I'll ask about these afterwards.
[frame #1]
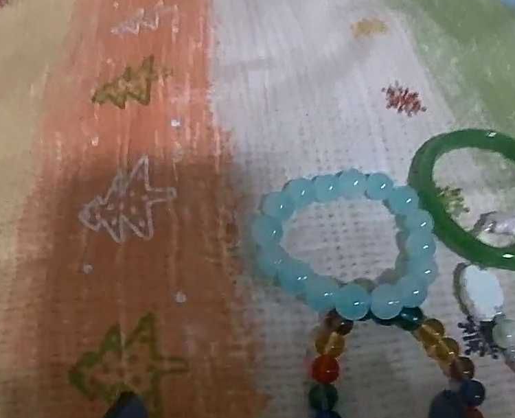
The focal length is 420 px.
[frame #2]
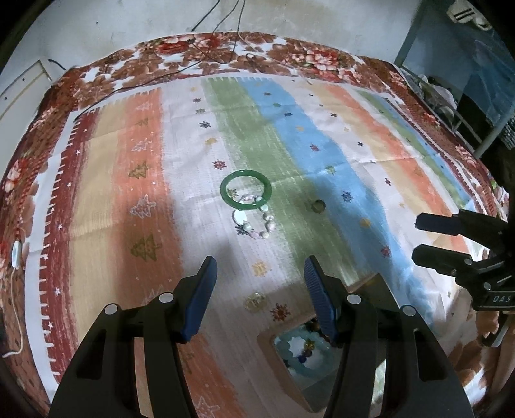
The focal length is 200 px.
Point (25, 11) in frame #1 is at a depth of 268 millimetres.
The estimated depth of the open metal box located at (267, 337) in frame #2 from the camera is 192 millimetres.
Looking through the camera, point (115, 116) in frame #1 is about 194 millimetres away.
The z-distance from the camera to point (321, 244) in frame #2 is 269 millimetres.
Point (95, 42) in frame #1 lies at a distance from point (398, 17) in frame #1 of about 184 millimetres.
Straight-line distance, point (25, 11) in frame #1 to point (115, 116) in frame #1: 176 millimetres.
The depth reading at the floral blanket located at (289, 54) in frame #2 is 655 millimetres.
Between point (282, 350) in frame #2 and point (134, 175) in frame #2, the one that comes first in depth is point (282, 350) in frame #2.
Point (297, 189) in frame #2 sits 312 millimetres from the camera.
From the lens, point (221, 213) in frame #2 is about 265 millimetres away.
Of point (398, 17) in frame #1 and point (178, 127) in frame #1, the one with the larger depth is point (398, 17) in frame #1.
